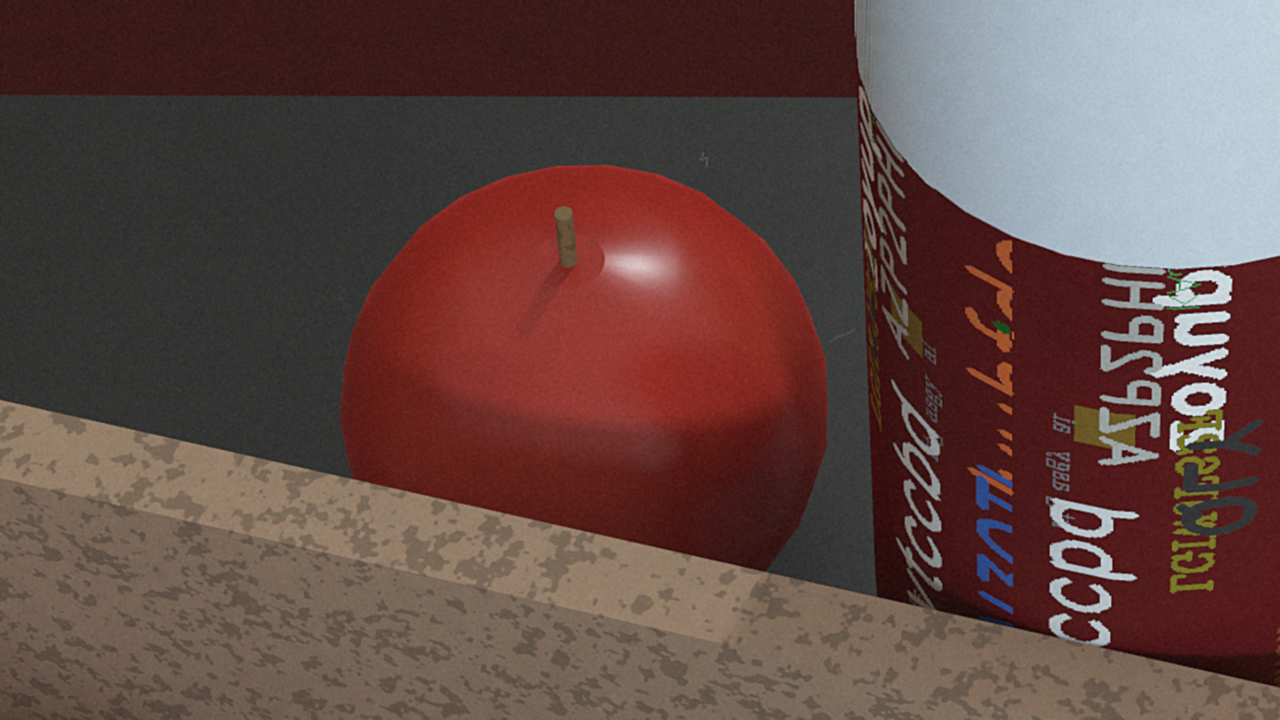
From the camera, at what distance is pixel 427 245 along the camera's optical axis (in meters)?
0.683

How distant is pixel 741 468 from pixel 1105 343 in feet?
0.373

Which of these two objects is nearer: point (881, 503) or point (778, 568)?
point (881, 503)

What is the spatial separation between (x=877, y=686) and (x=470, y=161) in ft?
0.610

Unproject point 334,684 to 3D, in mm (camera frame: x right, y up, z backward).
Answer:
(-42, -44, -654)

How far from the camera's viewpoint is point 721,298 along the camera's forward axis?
672 mm

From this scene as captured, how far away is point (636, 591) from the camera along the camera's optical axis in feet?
2.041

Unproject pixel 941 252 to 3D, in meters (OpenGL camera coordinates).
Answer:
(0.036, 0.013, -0.571)

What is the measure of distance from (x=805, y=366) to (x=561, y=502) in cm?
4.3

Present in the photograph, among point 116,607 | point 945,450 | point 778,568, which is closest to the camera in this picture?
point 945,450

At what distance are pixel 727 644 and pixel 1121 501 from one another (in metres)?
0.059

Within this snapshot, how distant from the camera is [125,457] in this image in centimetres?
64.2

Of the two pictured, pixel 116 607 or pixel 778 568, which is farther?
pixel 778 568

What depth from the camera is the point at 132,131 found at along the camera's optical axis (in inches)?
30.76

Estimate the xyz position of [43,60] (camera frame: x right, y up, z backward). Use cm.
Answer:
(-14.7, 7.4, -117.7)

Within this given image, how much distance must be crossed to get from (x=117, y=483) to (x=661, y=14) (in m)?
0.528

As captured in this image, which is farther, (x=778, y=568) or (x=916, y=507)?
(x=778, y=568)

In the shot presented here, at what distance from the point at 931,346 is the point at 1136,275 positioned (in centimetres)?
4.0

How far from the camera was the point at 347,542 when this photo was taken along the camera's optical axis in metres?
0.630

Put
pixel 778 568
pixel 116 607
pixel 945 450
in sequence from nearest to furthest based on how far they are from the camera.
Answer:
1. pixel 945 450
2. pixel 116 607
3. pixel 778 568

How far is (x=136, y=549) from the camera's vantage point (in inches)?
25.33

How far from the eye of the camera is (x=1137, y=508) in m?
0.589

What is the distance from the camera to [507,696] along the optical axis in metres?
0.642
